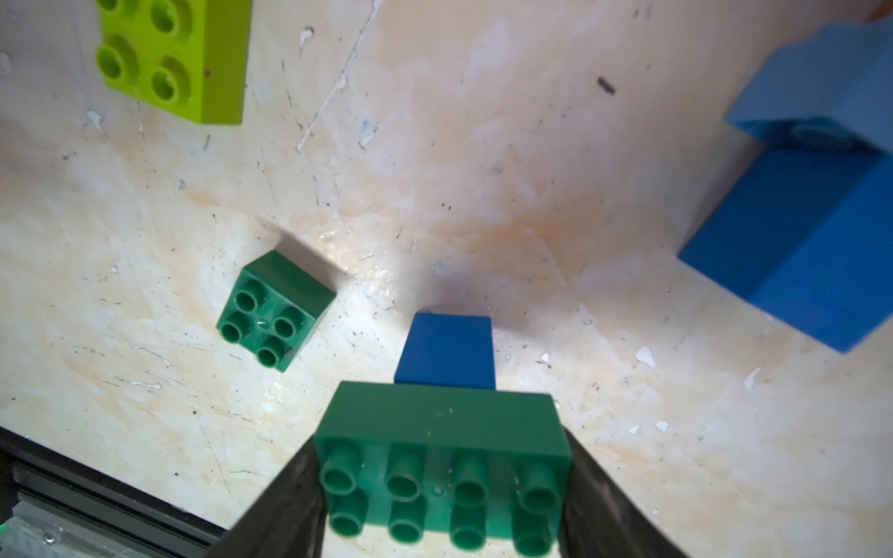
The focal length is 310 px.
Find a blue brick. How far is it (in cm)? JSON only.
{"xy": [448, 349], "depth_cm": 11.0}
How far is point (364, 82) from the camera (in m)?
0.10
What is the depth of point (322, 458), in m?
0.08
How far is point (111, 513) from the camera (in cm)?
21.5
